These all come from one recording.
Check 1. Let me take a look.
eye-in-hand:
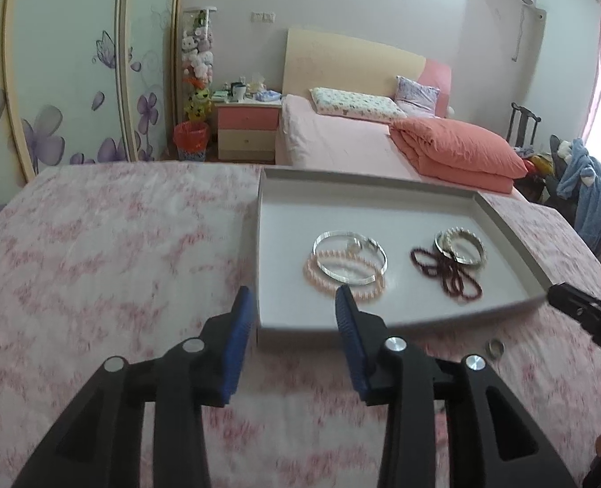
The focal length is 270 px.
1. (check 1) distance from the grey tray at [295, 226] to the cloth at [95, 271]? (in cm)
21cm
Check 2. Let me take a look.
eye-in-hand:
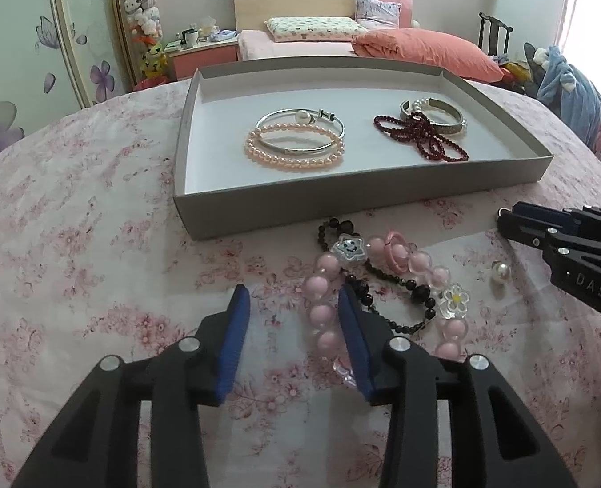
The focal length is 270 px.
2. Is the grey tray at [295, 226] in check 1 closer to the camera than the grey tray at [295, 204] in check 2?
no
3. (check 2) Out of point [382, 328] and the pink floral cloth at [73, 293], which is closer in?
point [382, 328]
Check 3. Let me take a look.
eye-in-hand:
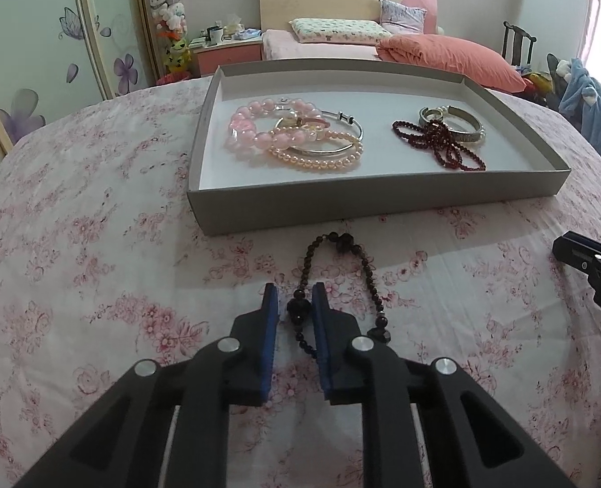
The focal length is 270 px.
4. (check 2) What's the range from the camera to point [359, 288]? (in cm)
13cm
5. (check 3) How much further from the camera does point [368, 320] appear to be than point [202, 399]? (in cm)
7cm
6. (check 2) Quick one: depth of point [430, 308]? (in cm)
12cm
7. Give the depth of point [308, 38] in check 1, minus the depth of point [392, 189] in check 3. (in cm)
147cm
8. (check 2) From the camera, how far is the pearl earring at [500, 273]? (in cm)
13cm
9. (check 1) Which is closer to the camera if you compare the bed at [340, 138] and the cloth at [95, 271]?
the cloth
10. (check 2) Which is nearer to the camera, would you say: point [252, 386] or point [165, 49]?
point [252, 386]
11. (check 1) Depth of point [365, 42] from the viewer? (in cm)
165cm
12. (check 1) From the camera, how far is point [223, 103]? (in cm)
165cm
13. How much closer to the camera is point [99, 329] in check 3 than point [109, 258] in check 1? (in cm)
10cm
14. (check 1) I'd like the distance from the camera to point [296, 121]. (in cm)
147cm
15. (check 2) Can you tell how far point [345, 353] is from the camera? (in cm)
11cm
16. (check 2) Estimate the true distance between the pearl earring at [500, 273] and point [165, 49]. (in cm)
208cm
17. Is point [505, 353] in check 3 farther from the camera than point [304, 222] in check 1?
no
